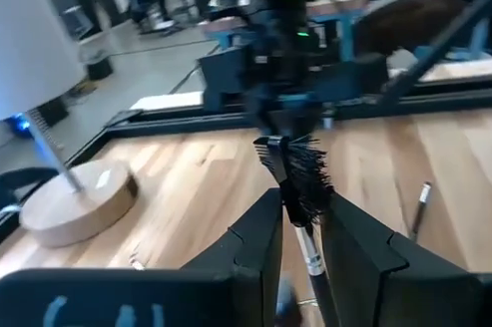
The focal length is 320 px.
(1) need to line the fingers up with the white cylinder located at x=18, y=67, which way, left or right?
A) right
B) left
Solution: B
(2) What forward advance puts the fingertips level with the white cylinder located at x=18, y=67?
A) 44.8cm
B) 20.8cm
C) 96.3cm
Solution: B
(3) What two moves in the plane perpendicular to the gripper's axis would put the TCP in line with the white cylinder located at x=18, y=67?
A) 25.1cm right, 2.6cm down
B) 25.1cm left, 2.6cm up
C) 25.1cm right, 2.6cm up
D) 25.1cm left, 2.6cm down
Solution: B
